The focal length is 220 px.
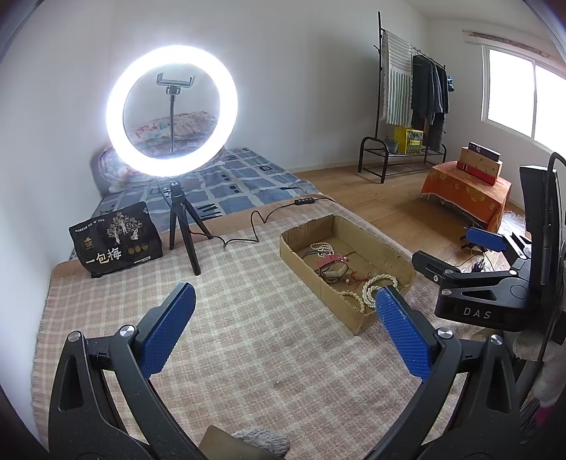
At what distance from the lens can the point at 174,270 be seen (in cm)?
45.5

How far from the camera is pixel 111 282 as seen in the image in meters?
0.397

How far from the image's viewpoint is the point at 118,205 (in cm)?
80.0

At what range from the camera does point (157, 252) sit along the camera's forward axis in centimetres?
48.0

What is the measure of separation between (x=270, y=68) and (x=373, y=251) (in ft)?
5.438

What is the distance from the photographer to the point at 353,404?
0.707ft

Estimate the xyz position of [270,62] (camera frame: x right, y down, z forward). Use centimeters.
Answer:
(-10.7, -128.6, 140.4)

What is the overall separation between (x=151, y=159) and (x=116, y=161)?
0.797 m

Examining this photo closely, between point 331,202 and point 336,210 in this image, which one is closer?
point 336,210

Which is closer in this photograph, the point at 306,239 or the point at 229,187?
the point at 306,239

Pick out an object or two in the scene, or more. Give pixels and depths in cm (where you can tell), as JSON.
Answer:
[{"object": "black printed bag", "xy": [115, 239], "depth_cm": 41.2}, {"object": "long white pearl necklace", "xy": [375, 288]}, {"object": "small white bead strand", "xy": [322, 249]}, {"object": "black tripod", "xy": [173, 113]}, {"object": "shallow cardboard box", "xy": [311, 232], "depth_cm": 52.0}]

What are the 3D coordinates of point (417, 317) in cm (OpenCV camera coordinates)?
(5.6, 4.0, 7.3)

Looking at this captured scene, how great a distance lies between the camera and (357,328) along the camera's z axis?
1.022ft

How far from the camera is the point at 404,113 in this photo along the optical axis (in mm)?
1763

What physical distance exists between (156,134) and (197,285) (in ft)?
2.888

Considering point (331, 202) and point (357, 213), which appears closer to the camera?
point (331, 202)

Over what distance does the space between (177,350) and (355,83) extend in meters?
2.410

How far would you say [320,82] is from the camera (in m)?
1.664
